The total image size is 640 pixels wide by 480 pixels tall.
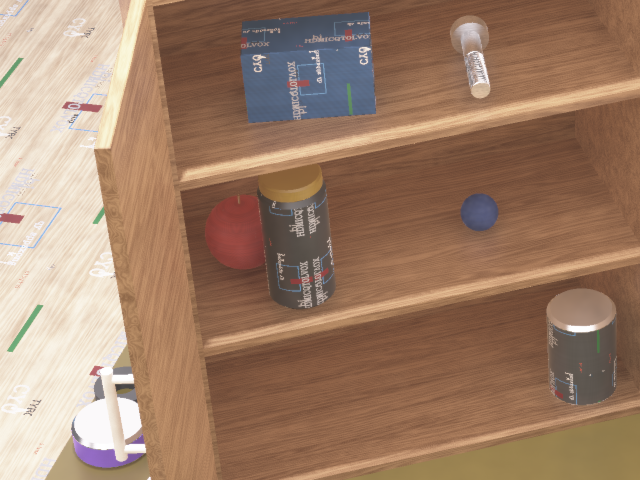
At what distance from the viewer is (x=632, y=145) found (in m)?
2.336

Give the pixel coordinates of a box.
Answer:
[308,67]

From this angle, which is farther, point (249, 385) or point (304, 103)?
point (249, 385)

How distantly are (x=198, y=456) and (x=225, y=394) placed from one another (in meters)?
0.285

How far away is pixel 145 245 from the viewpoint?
2.019 m

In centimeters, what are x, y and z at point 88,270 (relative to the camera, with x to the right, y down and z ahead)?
(-42.8, 5.6, 425.7)

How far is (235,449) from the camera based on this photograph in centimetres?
248.6

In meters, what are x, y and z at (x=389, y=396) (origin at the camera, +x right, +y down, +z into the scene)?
(0.077, 0.172, 2.535)

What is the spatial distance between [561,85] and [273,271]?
343 millimetres

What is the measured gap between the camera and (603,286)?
2.563m

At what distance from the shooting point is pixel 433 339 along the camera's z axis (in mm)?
2609

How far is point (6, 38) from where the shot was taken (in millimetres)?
4961

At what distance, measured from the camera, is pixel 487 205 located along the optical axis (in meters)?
2.400

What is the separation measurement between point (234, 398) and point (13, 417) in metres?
1.450

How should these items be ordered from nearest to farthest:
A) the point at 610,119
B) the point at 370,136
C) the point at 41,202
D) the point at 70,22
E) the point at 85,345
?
the point at 370,136, the point at 610,119, the point at 85,345, the point at 41,202, the point at 70,22

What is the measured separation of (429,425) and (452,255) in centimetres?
20.9

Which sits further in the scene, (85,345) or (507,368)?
(85,345)

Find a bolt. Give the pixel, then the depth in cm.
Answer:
[472, 47], 228.0 cm

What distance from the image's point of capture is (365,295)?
2.352m
